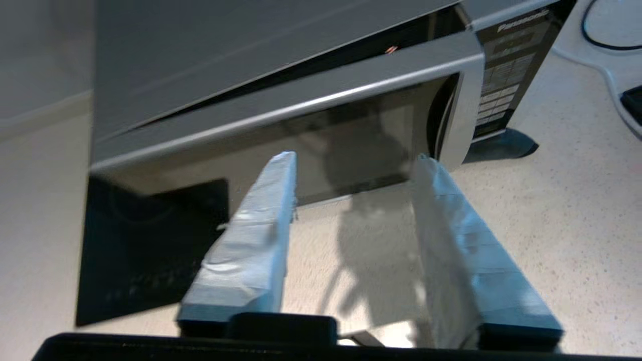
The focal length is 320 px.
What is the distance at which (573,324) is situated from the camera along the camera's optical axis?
408 mm

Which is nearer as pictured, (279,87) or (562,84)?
(279,87)

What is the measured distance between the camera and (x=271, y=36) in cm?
32.6

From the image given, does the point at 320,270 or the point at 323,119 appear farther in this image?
the point at 320,270

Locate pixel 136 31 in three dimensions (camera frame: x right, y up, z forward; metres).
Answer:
(-0.230, 0.185, 0.399)

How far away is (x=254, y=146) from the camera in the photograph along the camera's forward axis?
343mm

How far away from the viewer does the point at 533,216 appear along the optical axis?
0.459m

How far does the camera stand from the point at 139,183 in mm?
368

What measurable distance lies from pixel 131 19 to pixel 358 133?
32.9cm

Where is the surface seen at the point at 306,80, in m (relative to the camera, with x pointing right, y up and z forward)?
(-0.014, 0.092, 0.299)

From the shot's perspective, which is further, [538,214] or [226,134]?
[538,214]

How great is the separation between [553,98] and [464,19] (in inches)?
13.60

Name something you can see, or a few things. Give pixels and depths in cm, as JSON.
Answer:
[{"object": "curved handle", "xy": [453, 121], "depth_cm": 32.5}, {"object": "door", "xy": [351, 136], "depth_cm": 35.8}]

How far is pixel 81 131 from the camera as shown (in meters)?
0.776

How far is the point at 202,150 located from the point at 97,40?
241 millimetres

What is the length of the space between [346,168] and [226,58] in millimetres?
200

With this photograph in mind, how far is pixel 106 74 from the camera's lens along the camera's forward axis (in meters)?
0.382

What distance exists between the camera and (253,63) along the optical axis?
319 millimetres
